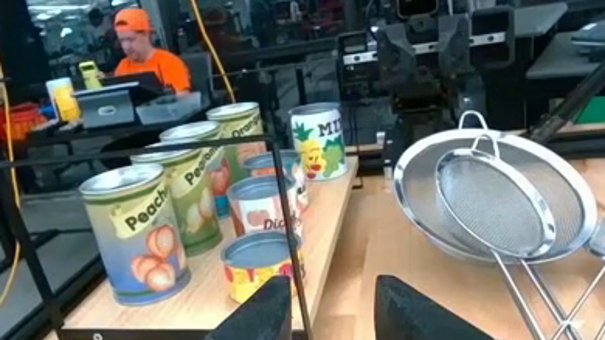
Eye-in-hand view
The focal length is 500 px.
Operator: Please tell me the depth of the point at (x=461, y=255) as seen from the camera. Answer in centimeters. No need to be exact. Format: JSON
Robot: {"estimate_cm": 42}
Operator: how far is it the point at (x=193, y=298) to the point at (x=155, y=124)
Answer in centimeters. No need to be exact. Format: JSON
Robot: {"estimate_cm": 174}
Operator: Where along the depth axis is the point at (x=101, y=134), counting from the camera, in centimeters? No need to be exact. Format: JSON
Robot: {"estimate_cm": 215}
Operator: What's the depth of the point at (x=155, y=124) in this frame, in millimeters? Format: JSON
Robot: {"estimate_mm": 2037}
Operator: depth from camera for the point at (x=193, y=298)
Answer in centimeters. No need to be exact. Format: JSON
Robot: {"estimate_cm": 39}
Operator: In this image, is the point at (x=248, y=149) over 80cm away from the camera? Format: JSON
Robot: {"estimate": false}
